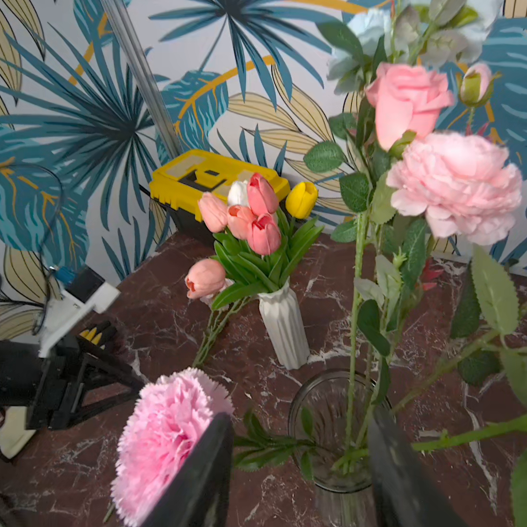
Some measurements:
Q: Suppose a fan blew on the pink carnation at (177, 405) from the side that faces the centre of the picture. Which way would it get pushed, left or right?
A: left
Q: To back off from the pink carnation, should the gripper head left or right in the camera's view?
A: right
